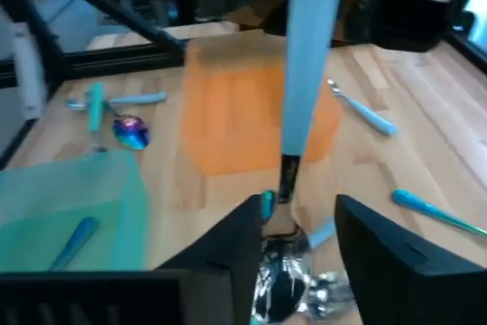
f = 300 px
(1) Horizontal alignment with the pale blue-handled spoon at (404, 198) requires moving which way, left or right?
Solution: right
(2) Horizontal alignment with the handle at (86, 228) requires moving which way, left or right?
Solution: left
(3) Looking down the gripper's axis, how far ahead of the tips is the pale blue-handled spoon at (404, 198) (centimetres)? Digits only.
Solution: 18.9
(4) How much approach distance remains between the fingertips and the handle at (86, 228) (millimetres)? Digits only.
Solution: 175
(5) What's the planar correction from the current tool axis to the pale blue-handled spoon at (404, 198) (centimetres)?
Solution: right by 12.5 / down by 9.3
